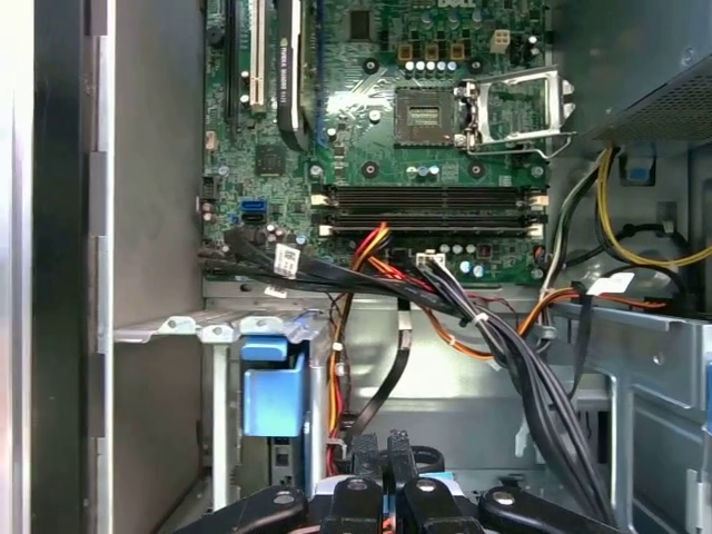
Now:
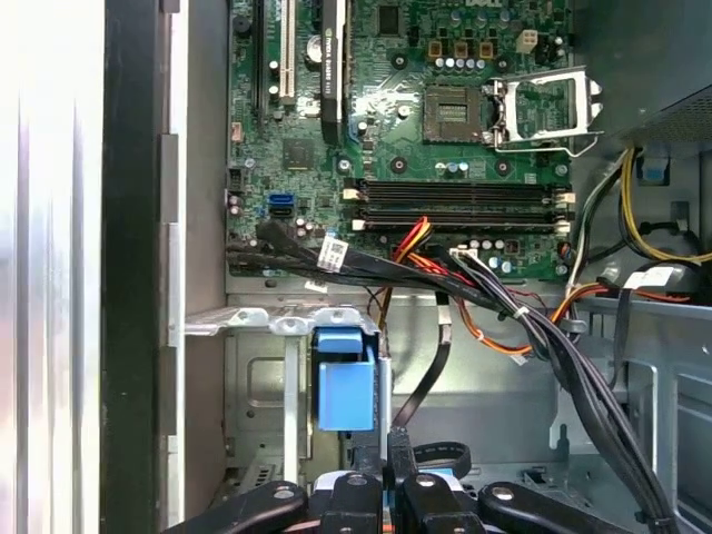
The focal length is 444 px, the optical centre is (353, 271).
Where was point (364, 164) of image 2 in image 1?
[335, 169]
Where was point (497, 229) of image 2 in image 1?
[469, 233]
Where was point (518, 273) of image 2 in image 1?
[493, 277]
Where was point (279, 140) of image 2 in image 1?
[252, 148]
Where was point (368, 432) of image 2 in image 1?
[295, 438]
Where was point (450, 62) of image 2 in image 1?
[420, 65]
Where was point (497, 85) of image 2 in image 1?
[470, 86]
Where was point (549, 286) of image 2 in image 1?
[526, 290]
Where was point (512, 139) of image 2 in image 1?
[485, 141]
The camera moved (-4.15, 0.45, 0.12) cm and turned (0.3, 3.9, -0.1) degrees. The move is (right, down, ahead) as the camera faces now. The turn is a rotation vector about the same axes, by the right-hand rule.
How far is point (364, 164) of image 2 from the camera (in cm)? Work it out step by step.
Match in image 1: (335, 169)
Lens distortion: small
Corrected for the turn = (335, 169) rotated by (-0.3, -3.9, 0.1) degrees = (305, 171)
Shift in x = 305 - 364 = -59 px
Pixels from centre = 305 - 353 = -48 px
Depth = (focal length * move right - pixels from centre * move ahead) / shift = (444 * (-4.15) - (-48) * 0.12) / (-59) = (-1842.6 - (-5.76)) / (-59) = -1836.84 / (-59) = 31.1 cm
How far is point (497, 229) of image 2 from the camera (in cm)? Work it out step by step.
Match in image 1: (469, 233)
Lens distortion: small
Corrected for the turn = (469, 233) rotated by (-0.3, -3.9, 0.1) degrees = (437, 236)
Shift in x = 437 - 497 = -60 px
Pixels from centre = 437 - 353 = 84 px
Depth = (focal length * move right - pixels from centre * move ahead) / shift = (444 * (-4.15) - 84 * 0.12) / (-60) = (-1842.6 - 10.08) / (-60) = -1852.68 / (-60) = 30.9 cm
